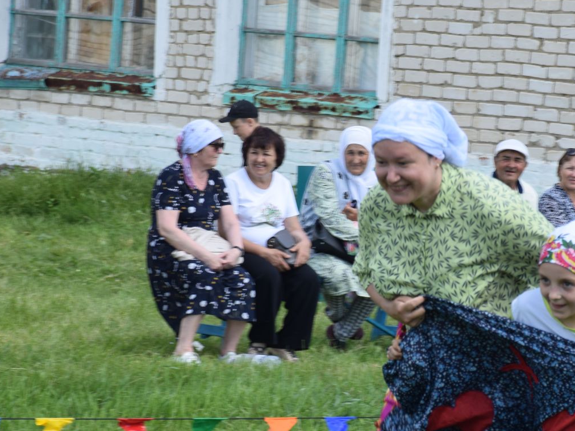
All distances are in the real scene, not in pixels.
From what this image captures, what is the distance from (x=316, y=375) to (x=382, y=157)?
6813mm

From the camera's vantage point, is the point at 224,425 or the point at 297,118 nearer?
the point at 224,425

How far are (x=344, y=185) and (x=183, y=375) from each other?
3701 millimetres

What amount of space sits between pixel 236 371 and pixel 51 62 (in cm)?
1345

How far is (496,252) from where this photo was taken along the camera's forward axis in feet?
24.7

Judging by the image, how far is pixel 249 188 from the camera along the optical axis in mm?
16093

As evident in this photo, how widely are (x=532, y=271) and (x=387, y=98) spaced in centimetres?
1646

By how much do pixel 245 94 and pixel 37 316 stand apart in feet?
27.8

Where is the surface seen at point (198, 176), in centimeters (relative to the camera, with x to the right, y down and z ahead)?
(-57, -25, 1536)

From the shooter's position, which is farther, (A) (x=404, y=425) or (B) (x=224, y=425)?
(B) (x=224, y=425)

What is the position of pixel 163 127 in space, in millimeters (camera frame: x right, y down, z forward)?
(-1306, -931, 25394)

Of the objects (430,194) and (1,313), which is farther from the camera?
(1,313)

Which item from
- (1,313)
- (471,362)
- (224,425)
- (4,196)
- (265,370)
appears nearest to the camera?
(471,362)

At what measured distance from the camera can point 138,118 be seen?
84.0 ft

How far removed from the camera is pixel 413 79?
23.8 m

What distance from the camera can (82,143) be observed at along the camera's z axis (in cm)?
2598

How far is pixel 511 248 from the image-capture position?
750cm

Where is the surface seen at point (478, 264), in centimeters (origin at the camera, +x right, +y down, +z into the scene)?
(60, 16, 750)

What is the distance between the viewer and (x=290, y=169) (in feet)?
80.6

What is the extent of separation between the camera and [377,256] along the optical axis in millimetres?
7876

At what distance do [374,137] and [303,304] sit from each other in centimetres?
825

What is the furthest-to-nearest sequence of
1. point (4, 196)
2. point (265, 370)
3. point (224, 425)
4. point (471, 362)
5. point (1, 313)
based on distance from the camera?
point (4, 196), point (1, 313), point (265, 370), point (224, 425), point (471, 362)

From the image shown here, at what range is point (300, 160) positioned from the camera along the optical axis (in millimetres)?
24530
